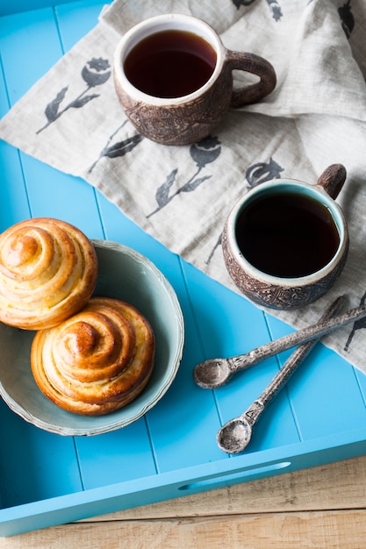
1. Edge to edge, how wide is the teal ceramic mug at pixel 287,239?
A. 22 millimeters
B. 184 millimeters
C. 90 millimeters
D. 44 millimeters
C. 90 millimeters
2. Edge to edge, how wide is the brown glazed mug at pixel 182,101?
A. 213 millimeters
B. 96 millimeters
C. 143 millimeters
B. 96 millimeters
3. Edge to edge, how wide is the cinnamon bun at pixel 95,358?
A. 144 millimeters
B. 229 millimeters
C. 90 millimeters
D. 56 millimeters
C. 90 millimeters
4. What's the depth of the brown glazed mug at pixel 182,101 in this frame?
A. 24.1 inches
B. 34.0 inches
B. 34.0 inches
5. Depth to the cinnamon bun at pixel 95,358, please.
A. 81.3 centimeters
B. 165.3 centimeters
A. 81.3 centimeters
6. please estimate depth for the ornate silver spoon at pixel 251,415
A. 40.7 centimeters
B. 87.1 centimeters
B. 87.1 centimeters
